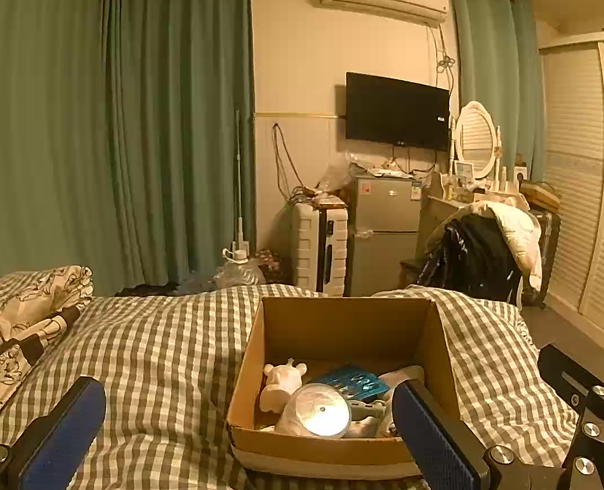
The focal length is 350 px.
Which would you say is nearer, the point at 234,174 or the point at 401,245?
the point at 401,245

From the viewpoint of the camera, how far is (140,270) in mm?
2208

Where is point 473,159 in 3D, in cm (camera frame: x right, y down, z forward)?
(122.1, -61.8, 220.4)

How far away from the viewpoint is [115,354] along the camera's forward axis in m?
0.38

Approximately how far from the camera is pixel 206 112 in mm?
2071

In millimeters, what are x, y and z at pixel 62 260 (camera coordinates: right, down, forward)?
(-1079, 47, 1311)

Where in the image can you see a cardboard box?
(346, 387)

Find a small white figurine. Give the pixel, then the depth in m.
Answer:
(281, 384), 0.381 m

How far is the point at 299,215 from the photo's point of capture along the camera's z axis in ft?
6.05

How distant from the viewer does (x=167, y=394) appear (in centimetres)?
36.3

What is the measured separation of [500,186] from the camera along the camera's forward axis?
223.8 cm

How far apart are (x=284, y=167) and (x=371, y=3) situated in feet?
4.24

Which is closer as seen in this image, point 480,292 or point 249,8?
point 480,292

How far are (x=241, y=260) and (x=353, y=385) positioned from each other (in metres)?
1.34

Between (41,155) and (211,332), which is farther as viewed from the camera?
(41,155)

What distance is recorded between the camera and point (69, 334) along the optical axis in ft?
1.47

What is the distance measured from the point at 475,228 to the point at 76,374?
4.319 ft

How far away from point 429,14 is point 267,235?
76.98 inches

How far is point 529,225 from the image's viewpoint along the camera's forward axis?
3.914 ft
